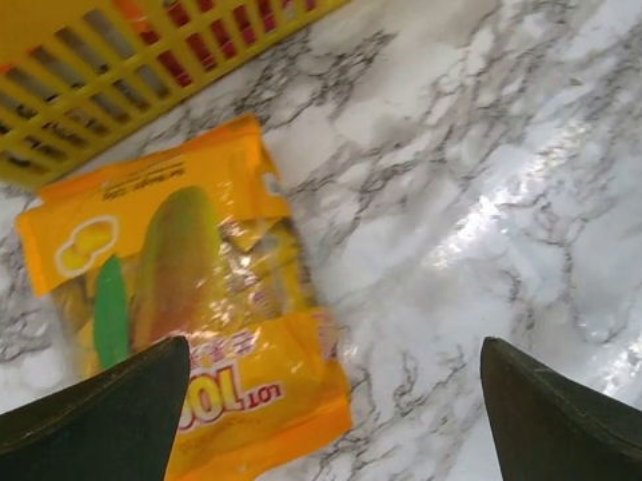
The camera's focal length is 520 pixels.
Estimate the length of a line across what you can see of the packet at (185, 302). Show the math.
True size ≈ 17.5 cm
Edge pixels: (127, 162), (257, 474)
Apparent size = sqrt((257 - 127)^2 + (474 - 162)^2) = 338 px
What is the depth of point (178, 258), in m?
0.24
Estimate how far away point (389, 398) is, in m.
0.30
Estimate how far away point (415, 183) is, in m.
0.32
